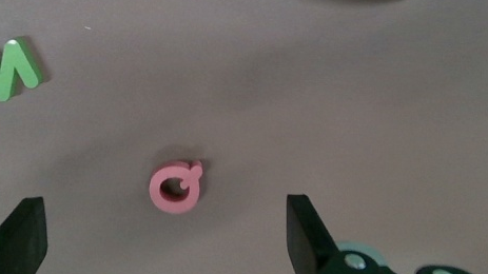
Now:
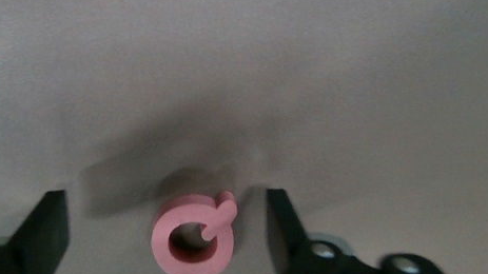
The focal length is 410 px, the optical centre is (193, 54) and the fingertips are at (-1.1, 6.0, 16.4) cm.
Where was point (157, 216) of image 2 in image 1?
[153, 173]
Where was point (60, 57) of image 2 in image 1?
[99, 72]
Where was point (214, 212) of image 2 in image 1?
[188, 172]
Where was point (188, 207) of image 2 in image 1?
[172, 168]
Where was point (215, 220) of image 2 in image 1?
[188, 177]
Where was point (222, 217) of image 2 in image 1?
[193, 175]
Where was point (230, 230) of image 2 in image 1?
[197, 183]
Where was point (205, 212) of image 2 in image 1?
[182, 171]
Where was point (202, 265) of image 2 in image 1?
[179, 203]
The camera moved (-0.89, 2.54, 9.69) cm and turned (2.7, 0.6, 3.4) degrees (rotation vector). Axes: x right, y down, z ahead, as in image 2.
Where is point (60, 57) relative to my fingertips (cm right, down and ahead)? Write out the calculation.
In image 1: (99, 72)
Lens distortion: small
With the camera's turn undone = (99, 72) rotated by (-2.7, -0.6, -3.4) degrees = (96, 97)
Parallax in y = 97 − 57 = 40 px
Pixels from centre = 97 − 54 = 43 px
Depth = (focal length × move down − pixels from centre × move ahead) / parallax = (410 × 2.54 − 43 × 9.69) / 40 = (1041.4 − 416.67) / 40 = 624.73 / 40 = 15.6 cm
Right of the camera = (x − centre x) × depth / focal length = (60 − 193) × 15.6 / 410 = -5.1 cm
Down from the camera = (y − centre y) × depth / focal length = (57 − 54) × 15.6 / 410 = 0.1 cm
From the fingertips = (right, down, depth) − fingertips = (-5.1, 0.1, 15.6) − (-1.1, 6.0, 16.4) = (-4.0, -5.9, -0.8) cm
Between the fingers? no
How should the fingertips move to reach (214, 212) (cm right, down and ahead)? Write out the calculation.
In image 1: (188, 172)
Lens distortion: small
With the camera's turn undone = (188, 172) rotated by (-2.7, -0.6, -3.4) degrees = (191, 193)
Parallax in x = 191 − 214 = -23 px
Pixels from centre = 191 − 193 = -2 px
Depth = (focal length × move right − pixels from centre × move ahead) / parallax = (410 × (-0.89) − (-2) × 9.69) / (-23) = (-364.9 − (-19.38)) / (-23) = -345.52 / (-23) = 15.0 cm
Right of the camera = (x − centre x) × depth / focal length = (214 − 193) × 15.0 / 410 = 0.8 cm
Down from the camera = (y − centre y) × depth / focal length = (212 − 54) × 15.0 / 410 = 5.8 cm
From the fingertips = (right, down, depth) − fingertips = (0.8, 5.8, 15.0) − (-1.1, 6.0, 16.4) = (1.9, -0.2, -1.4) cm
Between the fingers? yes
